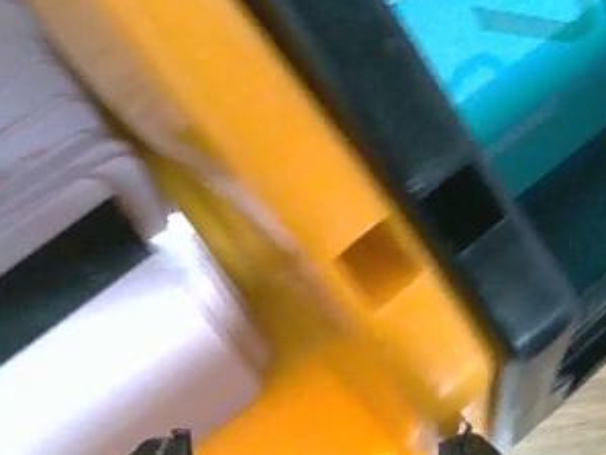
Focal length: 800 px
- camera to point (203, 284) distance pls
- 5.4 in
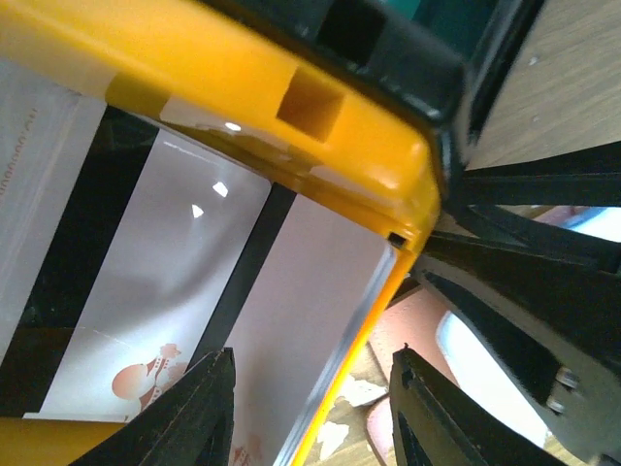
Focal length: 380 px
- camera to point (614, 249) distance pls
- 4.7 in
